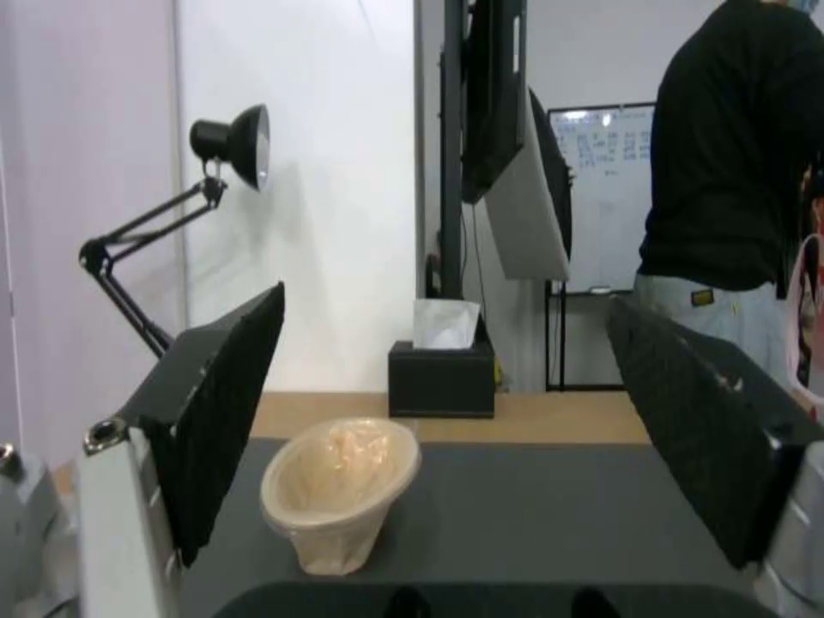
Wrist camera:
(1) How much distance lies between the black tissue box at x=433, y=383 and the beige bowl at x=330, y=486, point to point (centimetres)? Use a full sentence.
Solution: The 3D distance between the black tissue box at x=433, y=383 and the beige bowl at x=330, y=486 comes to 32.8 centimetres.
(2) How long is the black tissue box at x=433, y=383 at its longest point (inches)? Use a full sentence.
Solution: The physical length of the black tissue box at x=433, y=383 comes to roughly 7.6 inches.
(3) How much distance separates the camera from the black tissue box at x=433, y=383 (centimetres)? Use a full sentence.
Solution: The distance between the lens and the black tissue box at x=433, y=383 is 77.9 centimetres.
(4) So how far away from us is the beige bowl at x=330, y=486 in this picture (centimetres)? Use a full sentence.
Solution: The range from the camera to the beige bowl at x=330, y=486 is 48.5 centimetres.
